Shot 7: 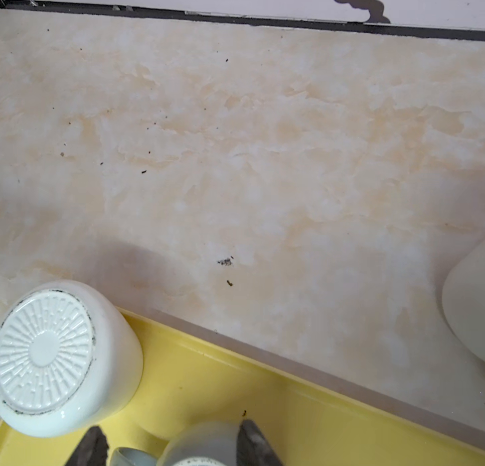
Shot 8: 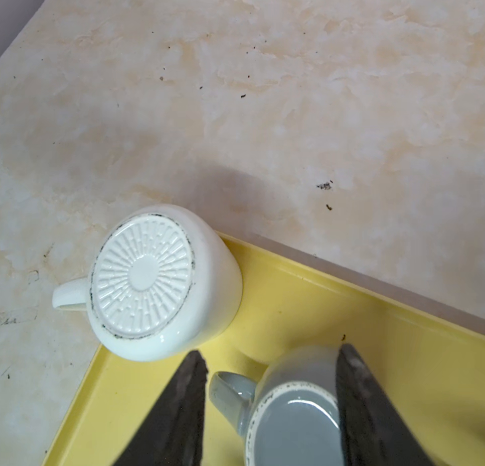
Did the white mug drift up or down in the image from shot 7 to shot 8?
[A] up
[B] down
[A]
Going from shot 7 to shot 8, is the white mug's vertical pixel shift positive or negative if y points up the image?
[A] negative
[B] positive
[B]
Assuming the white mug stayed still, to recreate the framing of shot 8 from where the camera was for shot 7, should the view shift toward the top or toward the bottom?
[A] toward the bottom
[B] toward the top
[A]
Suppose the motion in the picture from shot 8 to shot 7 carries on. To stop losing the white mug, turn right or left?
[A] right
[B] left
[B]
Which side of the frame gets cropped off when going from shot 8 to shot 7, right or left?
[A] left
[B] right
[A]
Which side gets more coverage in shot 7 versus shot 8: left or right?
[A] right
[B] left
[A]
